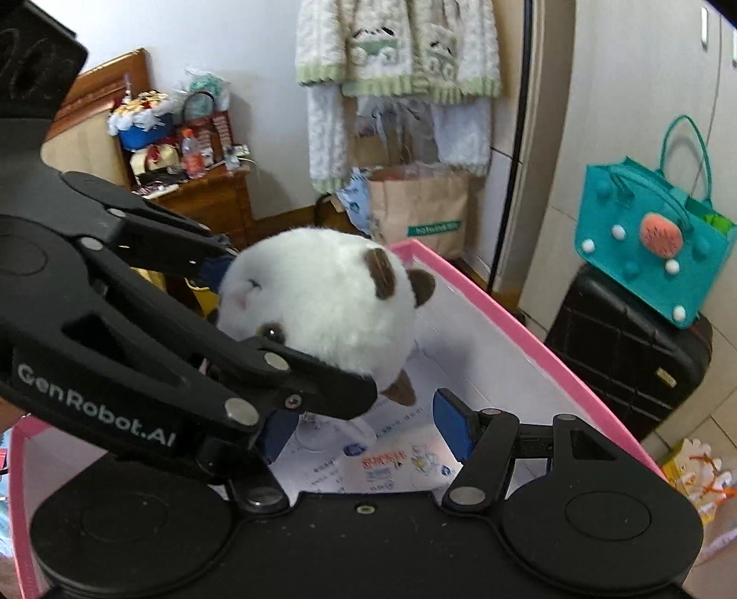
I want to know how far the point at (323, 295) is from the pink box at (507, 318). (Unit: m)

0.104

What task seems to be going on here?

The gripper seems to be picking up or putting down a plush toy.

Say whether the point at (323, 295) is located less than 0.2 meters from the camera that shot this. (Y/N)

Y

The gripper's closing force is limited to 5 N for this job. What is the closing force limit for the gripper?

The closing force limit is 5 N.

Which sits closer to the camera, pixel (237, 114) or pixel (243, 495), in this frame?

pixel (243, 495)

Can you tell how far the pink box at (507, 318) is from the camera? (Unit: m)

0.164

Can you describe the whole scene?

A black gripper is close to a white and brown plush toy over a white container with a pink rim. Behind it, fluffy light-coloured clothes hang near a paper bag, and a wooden cabinet is covered with assorted items. On the right, a teal bag with round decorations sits on a black case beside pale cupboard doors.

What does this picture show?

A black gripper is at a plush toy with a white head and brown ears, above a pink-rimmed container in a room.

